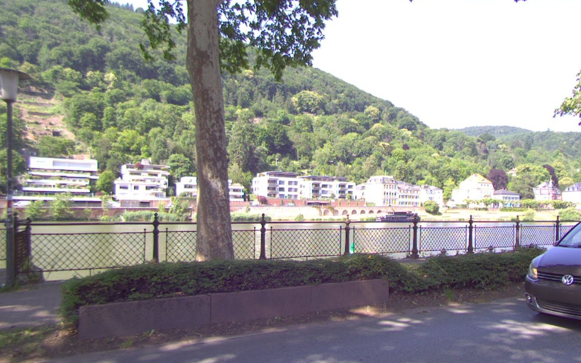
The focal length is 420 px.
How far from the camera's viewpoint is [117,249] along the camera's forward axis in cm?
892

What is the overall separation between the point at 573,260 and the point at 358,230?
20.8 ft

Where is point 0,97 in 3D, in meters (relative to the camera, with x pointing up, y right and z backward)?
(1.39, -5.04, -7.70)

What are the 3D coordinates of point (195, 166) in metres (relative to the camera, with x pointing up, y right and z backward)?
(0.25, -1.66, -7.49)

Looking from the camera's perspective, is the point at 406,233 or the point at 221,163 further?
the point at 406,233

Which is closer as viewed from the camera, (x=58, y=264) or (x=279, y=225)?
(x=58, y=264)

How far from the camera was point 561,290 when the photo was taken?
223 inches

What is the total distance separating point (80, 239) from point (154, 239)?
141cm

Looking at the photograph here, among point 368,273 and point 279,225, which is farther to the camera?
point 279,225

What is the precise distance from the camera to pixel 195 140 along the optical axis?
297 inches

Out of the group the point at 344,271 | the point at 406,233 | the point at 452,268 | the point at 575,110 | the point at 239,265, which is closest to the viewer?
the point at 239,265

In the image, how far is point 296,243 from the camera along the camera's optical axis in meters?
10.6

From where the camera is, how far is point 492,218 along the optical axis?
14212 millimetres

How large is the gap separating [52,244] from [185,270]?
4.34 m

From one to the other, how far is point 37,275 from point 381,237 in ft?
28.2

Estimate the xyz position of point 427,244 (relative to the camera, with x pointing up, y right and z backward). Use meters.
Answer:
(-1.94, 4.35, -12.97)

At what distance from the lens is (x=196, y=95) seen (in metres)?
7.48

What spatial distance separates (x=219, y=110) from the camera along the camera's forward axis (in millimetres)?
7681

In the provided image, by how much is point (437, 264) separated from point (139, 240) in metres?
6.12

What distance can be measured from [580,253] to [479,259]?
2249 millimetres

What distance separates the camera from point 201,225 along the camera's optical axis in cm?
743

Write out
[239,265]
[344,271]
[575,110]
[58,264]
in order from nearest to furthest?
1. [239,265]
2. [344,271]
3. [58,264]
4. [575,110]

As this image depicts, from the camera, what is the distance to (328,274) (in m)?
6.39
